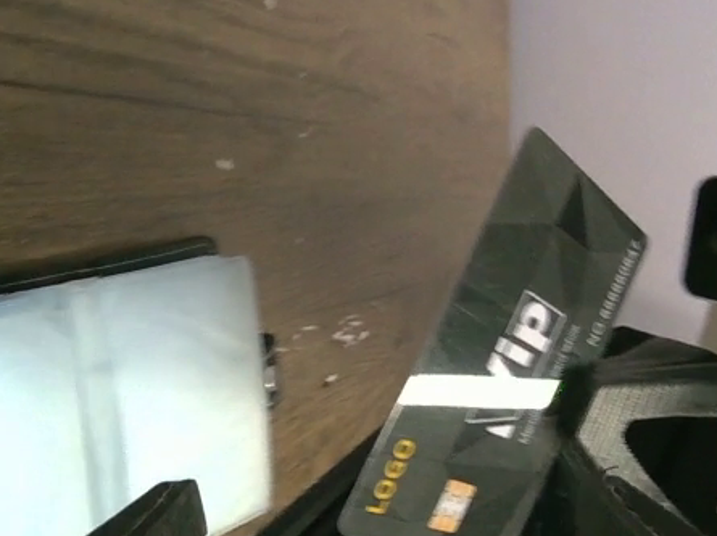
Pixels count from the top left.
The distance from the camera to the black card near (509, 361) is 12.9 cm.
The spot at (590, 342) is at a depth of 14.0 cm.
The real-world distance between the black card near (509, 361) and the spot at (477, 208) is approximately 44.9 cm.
